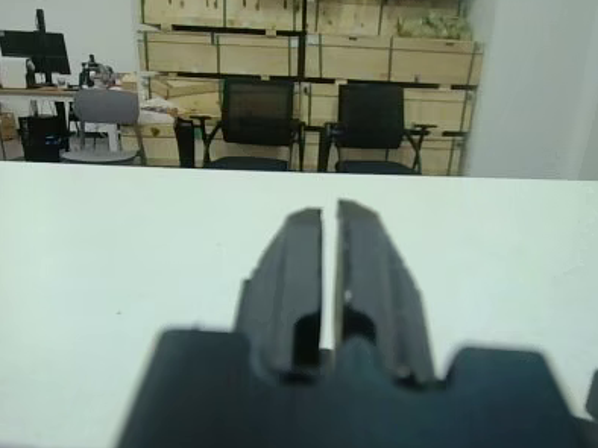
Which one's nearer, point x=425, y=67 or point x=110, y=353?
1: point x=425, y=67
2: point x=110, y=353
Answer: 2
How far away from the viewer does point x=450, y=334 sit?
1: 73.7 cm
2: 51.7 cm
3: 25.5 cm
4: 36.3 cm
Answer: 3
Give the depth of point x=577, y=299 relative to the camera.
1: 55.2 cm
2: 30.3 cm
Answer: 2
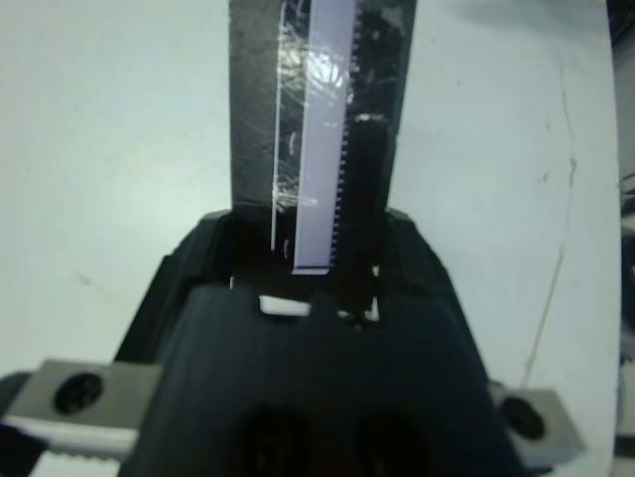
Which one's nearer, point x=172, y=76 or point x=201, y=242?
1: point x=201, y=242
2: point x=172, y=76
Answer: 1
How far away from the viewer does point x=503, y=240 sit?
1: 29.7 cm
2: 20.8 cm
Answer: 2
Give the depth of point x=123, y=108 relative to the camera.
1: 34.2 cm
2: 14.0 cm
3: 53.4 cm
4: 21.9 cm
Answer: 4
